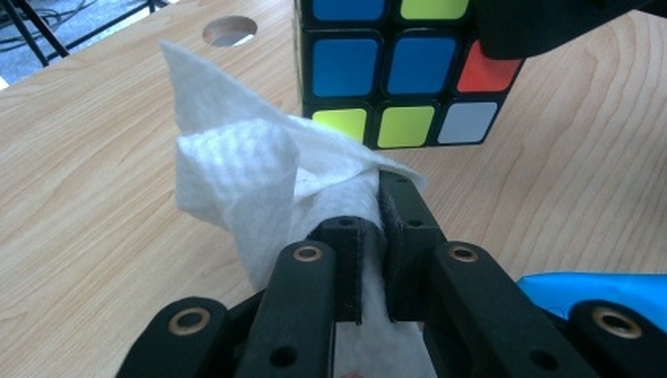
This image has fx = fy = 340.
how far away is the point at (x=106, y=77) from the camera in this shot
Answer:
Roughly 10.8 inches.
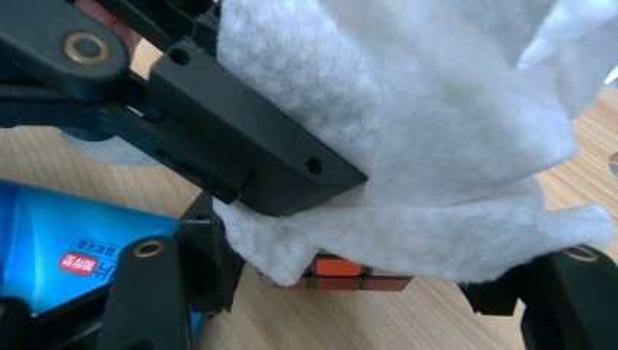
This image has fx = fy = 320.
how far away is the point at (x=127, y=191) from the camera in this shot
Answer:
Roughly 7.7 inches.
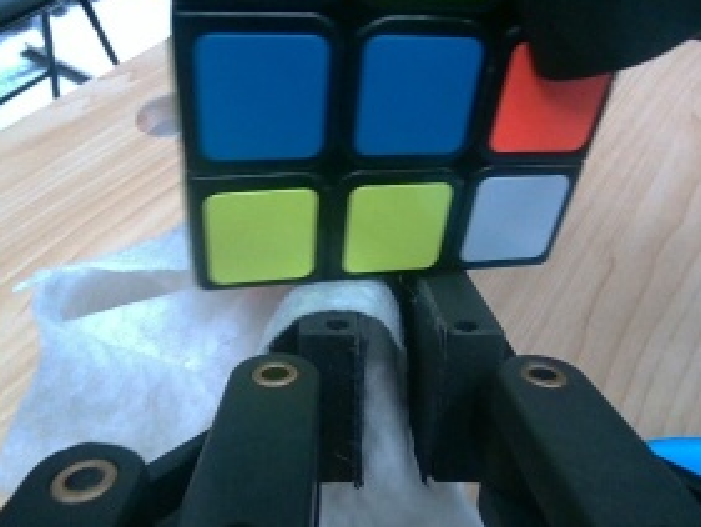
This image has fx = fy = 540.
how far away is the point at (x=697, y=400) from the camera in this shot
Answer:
Roughly 7.8 inches.
